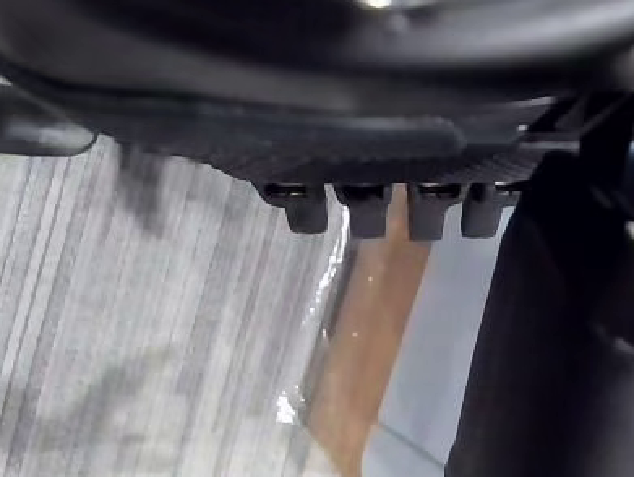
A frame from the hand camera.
the spot at pixel [406, 408] range from camera ... 51cm.
depth of the spot at pixel [132, 427] ... 65cm.
range to the spot at pixel [373, 336] ... 62cm.
extra camera distance the spot at pixel [166, 294] compared to the spot at pixel [629, 385] ... 61cm.
camera proximity the spot at pixel [378, 408] vs the spot at pixel [594, 372] ... The spot at pixel [594, 372].
the spot at pixel [629, 385]–the spot at pixel [373, 336] distance ... 59cm.
real distance the spot at pixel [378, 408] to the spot at pixel [406, 408] ... 6cm.
